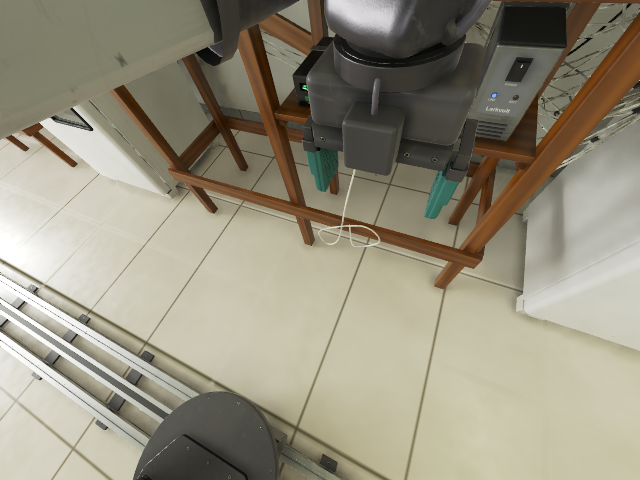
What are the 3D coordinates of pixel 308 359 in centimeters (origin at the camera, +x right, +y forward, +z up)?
(-4.9, 107.5, -50.8)

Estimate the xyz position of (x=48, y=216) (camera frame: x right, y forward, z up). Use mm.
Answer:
(-1812, 1690, 157)

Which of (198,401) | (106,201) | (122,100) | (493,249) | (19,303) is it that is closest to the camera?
(198,401)

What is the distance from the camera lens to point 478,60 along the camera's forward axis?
13.8 cm

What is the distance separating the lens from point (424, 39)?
0.111 meters

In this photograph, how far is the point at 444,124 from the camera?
0.142 m

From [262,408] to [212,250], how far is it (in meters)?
0.818

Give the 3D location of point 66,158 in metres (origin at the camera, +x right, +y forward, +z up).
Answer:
(-1.869, 1.867, 0.601)

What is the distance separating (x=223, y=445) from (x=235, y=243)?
0.902 metres

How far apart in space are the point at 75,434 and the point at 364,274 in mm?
1383

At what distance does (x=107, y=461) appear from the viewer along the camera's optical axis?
3.205ft

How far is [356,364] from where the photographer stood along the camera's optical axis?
1.045 meters

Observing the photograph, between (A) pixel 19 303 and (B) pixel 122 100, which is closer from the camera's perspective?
(B) pixel 122 100

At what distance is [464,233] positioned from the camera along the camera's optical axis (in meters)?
1.284

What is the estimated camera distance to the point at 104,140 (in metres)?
1.247

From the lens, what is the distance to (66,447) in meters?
1.016

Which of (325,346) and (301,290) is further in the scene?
(301,290)

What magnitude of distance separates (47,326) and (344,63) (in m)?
1.894

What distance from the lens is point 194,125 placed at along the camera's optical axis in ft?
5.321

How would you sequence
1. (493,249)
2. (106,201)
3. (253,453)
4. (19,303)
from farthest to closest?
(106,201)
(19,303)
(493,249)
(253,453)

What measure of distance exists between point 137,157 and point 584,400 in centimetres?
222.4

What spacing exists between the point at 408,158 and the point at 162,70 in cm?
170.3
